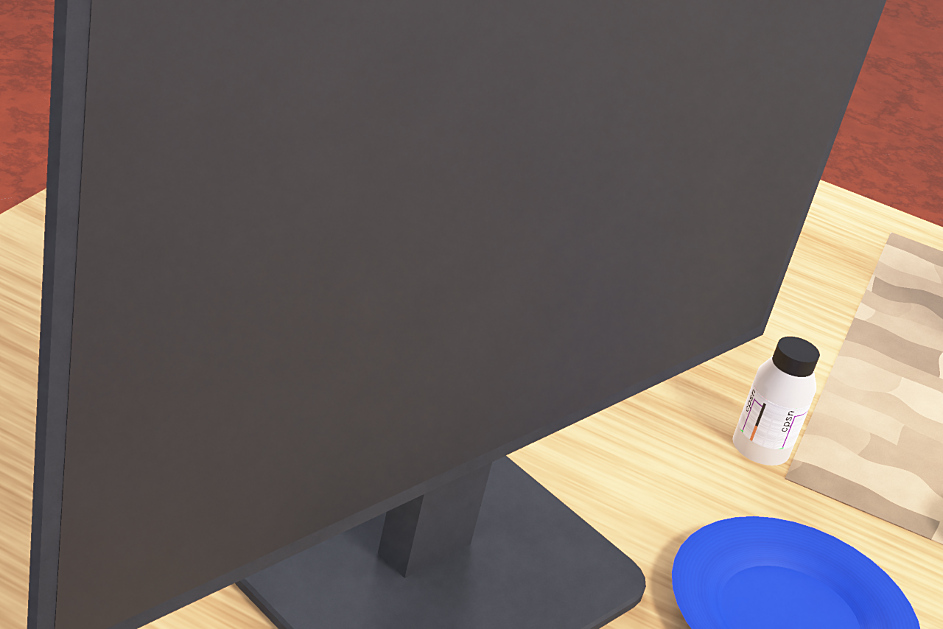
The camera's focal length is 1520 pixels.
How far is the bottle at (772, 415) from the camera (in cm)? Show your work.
Real size ≈ 9.4 cm
Edge pixels: (755, 461), (802, 338)
Size in the image = √((802 - 755)² + (461 - 338)²) = 132 px
Distance = focal length · real size / size in the image = 1520 · 9.4 / 132 = 108.2 cm
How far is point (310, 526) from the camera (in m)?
0.787
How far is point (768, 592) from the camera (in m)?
0.968
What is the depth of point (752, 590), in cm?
96.7
